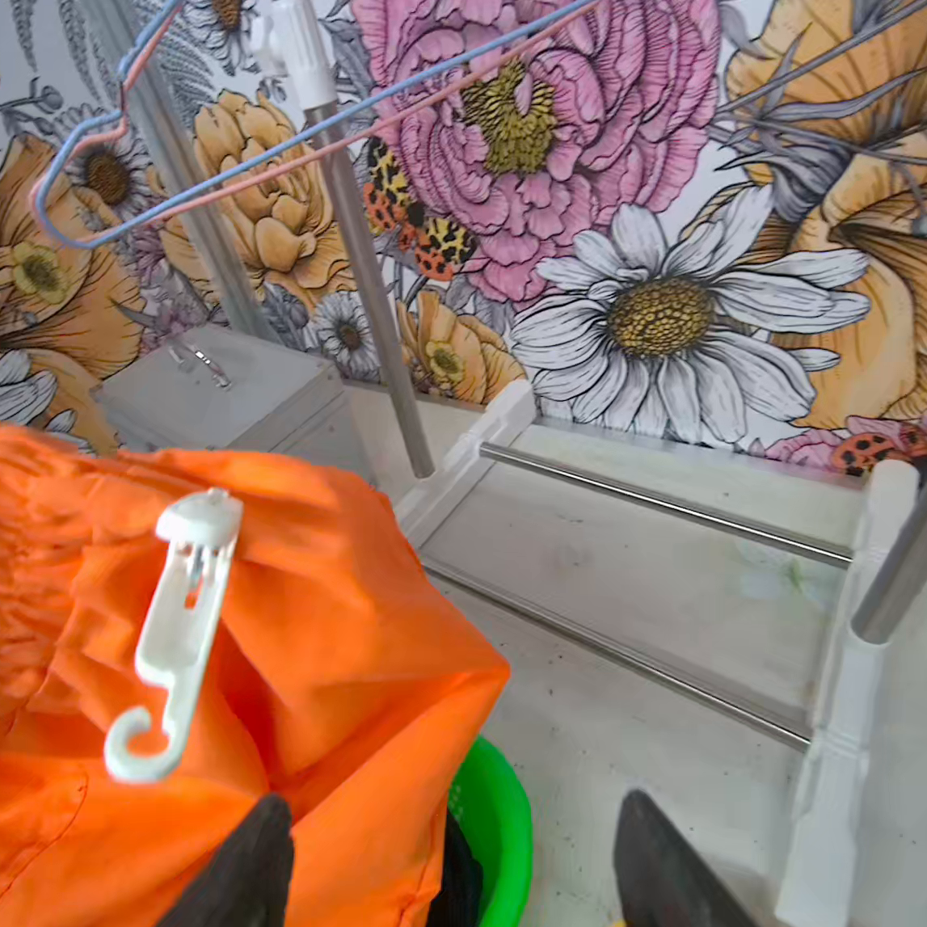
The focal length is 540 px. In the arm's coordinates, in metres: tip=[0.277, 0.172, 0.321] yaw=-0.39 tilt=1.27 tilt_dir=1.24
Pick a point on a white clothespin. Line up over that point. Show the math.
White clothespin: pixel (200, 523)
Where the gripper would land: below the picture
Error right in the picture ≈ -0.061 m
Error up in the picture ≈ 0.058 m
Picture right, in the arm's axes = (cos(yaw), sin(yaw)) = (cos(-0.39), sin(-0.39)) = (0.925, -0.380)
Picture up, in the arm's axes = (-sin(yaw), cos(yaw)) = (0.380, 0.925)
Move = error right * picture right + error up * picture up = -0.061 * (0.925, -0.380) + 0.058 * (0.380, 0.925) = (-0.034, 0.077) m
New position = tip + move = (0.277, 0.172) + (-0.034, 0.077) = (0.243, 0.249) m
Distance to move = sqrt((-0.034)^2 + 0.077^2) = 0.084 m
Already lined up (within 0.02 m)? 0.084 >= 0.02, so no
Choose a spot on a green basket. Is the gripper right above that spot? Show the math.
Green basket: pixel (490, 806)
Where the gripper would land: below the picture
Error right in the picture ≈ -0.021 m
Error up in the picture ≈ 0.080 m
Picture right, in the arm's axes = (cos(yaw), sin(yaw)) = (cos(-0.39), sin(-0.39)) = (0.925, -0.380)
Picture up, in the arm's axes = (-sin(yaw), cos(yaw)) = (0.380, 0.925)
Move = error right * picture right + error up * picture up = -0.021 * (0.925, -0.380) + 0.080 * (0.380, 0.925) = (0.011, 0.082) m
New position = tip + move = (0.277, 0.172) + (0.011, 0.082) = (0.288, 0.254) m
Distance to move = sqrt(0.011^2 + 0.082^2) = 0.083 m
Lined up (within 0.02 m)? 0.083 >= 0.02, so no
